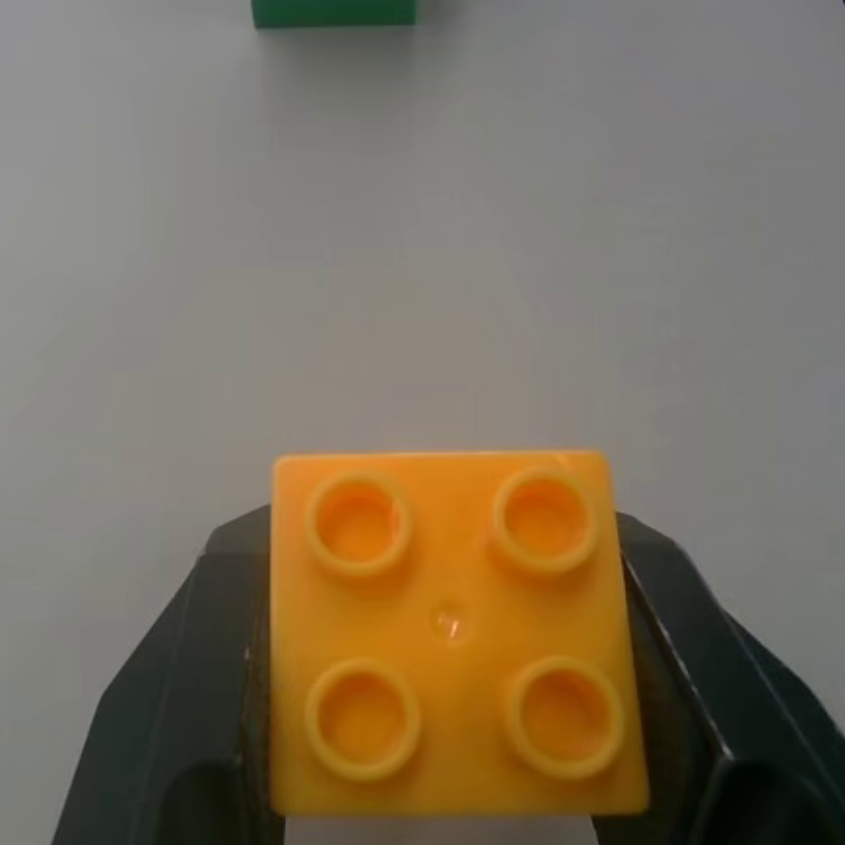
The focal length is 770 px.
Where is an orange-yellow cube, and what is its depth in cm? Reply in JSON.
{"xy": [453, 651], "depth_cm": 6.9}
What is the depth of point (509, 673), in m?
0.068
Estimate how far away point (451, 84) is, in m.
0.148
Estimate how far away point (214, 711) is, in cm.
6.0
